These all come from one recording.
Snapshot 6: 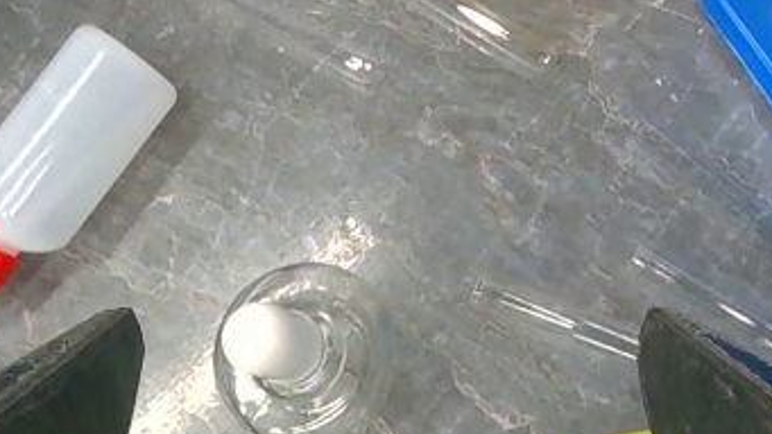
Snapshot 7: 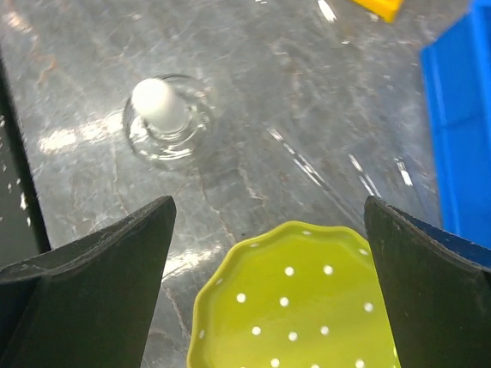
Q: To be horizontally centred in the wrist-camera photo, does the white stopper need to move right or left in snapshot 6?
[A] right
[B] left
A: A
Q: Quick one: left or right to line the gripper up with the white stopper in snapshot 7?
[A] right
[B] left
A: B
